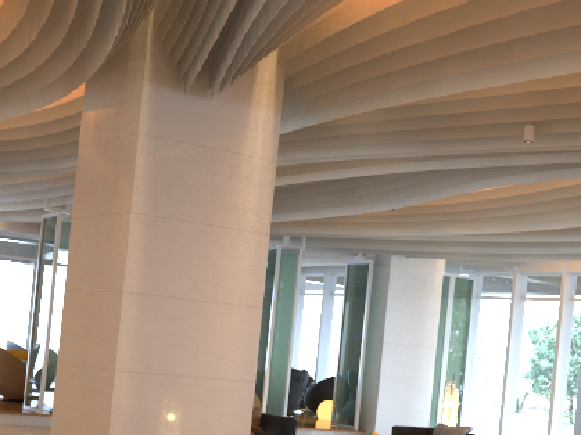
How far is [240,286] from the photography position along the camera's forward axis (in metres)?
10.4

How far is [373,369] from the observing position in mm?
22822

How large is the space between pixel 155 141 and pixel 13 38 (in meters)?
1.78

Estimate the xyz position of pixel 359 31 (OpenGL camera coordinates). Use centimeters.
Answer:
(52, 136, -922)

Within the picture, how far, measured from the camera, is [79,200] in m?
10.9

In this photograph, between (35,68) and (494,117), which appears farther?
(35,68)

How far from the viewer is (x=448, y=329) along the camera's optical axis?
947 inches

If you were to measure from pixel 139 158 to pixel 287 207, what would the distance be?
8.61 meters

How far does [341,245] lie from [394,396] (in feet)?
9.93

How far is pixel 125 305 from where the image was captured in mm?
9861

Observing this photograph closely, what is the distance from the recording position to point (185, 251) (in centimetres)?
1014

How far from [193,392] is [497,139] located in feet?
11.4

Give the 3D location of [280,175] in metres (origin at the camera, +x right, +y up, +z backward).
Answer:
(-0.10, 0.49, -14.79)

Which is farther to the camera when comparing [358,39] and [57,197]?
[57,197]

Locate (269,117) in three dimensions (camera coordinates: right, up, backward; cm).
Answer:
(-16, 84, -1060)

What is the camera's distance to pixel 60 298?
2062 cm

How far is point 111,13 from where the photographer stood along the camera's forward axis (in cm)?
907

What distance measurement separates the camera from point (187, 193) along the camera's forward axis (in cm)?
1018

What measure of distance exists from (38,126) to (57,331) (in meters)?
6.38

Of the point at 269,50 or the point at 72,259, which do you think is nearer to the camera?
the point at 269,50

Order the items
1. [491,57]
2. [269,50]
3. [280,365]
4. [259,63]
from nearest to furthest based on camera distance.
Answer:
[491,57]
[269,50]
[259,63]
[280,365]

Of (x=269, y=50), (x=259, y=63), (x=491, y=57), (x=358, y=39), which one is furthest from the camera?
(x=259, y=63)

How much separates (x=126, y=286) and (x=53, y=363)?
11.1 meters
